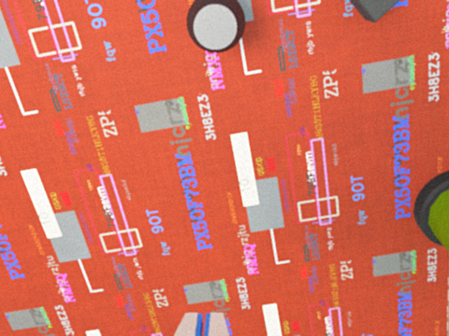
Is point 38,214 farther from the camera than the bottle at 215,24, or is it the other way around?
point 38,214
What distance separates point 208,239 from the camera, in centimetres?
approximately 50.3 centimetres
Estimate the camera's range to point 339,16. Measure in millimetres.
approximately 405 millimetres
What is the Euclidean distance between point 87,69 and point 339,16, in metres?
approximately 0.246 metres
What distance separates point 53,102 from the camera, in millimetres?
approximately 437 millimetres
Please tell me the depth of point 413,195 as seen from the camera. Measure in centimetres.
approximately 48.1 centimetres
